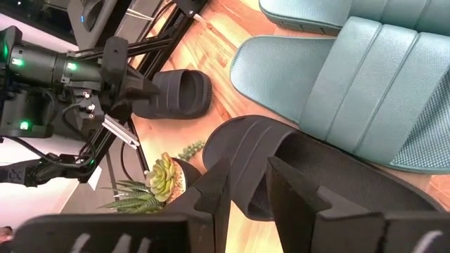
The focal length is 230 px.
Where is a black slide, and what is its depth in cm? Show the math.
Location: (181, 102)
Edges: (172, 70), (172, 118)
Apparent size = 118 - 70 = 48 px
True size ≈ 9.2 cm
Depth = focal length * true size / apparent size = 230 * 9.2 / 48 = 44.1 cm
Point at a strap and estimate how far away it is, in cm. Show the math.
Location: (384, 69)
Edges: (345, 150), (405, 29)
Apparent size = sqrt((405 - 345)^2 + (150 - 29)^2) = 135 px
True size ≈ 9.7 cm
Depth = focal length * true size / apparent size = 230 * 9.7 / 135 = 16.5 cm
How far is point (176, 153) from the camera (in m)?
0.45
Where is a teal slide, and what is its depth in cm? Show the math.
Location: (358, 86)
Edges: (334, 146), (362, 18)
Apparent size = sqrt((362 - 334)^2 + (146 - 18)^2) = 131 px
True size ≈ 10.1 cm
Depth = focal length * true size / apparent size = 230 * 10.1 / 131 = 17.7 cm
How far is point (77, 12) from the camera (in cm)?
96.3
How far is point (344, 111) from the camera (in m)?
0.17
